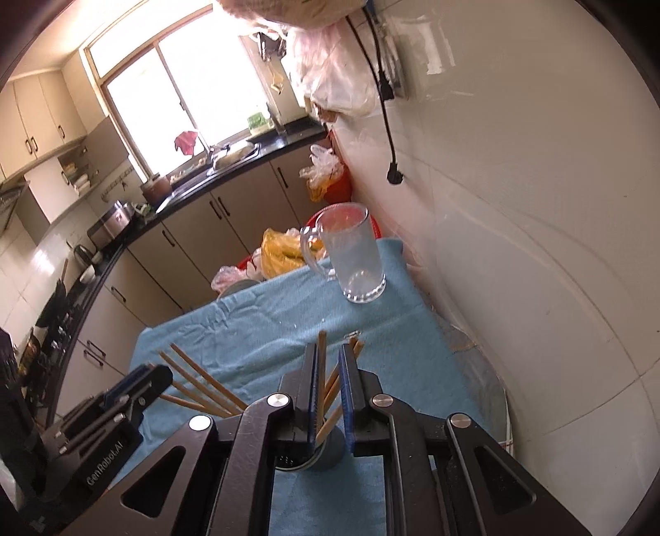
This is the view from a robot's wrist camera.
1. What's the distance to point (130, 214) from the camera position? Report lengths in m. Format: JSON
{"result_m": 1.36}
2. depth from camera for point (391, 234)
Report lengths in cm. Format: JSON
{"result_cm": 87}
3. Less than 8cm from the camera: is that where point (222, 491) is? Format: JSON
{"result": true}
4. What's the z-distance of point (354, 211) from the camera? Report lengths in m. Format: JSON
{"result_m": 0.37}
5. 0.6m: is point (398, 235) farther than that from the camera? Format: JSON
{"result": true}
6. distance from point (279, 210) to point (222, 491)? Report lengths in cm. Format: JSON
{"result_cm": 145}
